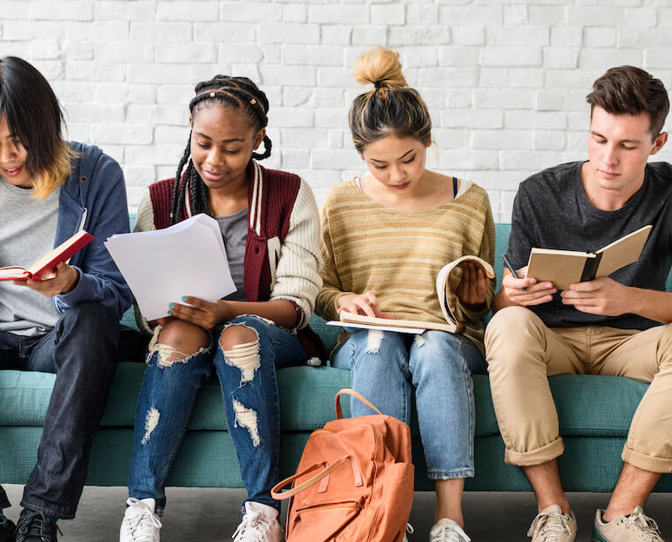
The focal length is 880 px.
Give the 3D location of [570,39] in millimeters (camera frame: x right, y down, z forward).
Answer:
(779, -768, 2957)

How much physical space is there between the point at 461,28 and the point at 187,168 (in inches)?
49.7

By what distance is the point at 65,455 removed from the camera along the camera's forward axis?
1729mm

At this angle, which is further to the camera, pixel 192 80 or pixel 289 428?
pixel 192 80

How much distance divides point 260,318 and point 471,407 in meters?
0.49

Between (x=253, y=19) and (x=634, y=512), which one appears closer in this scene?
(x=634, y=512)

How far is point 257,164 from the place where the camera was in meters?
2.16

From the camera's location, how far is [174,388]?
1.80 meters

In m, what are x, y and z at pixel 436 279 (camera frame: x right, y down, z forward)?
(0.24, 0.02, 2.10)

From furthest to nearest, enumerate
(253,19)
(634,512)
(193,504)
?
(253,19) → (193,504) → (634,512)

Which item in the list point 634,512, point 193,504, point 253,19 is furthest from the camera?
point 253,19

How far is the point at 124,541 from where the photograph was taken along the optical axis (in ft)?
5.71

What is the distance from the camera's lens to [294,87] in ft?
9.60

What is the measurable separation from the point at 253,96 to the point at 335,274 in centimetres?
48

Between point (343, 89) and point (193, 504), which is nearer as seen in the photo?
point (193, 504)

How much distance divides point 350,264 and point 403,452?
609 millimetres

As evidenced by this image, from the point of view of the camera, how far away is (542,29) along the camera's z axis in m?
2.95

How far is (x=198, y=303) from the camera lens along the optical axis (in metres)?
1.83

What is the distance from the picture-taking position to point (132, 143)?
2913 mm

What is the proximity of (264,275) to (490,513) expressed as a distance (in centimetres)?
83

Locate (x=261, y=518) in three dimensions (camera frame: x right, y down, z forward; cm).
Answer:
(-15, 50, 177)

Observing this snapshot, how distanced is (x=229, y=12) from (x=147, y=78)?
13.7 inches

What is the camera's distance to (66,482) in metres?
1.73
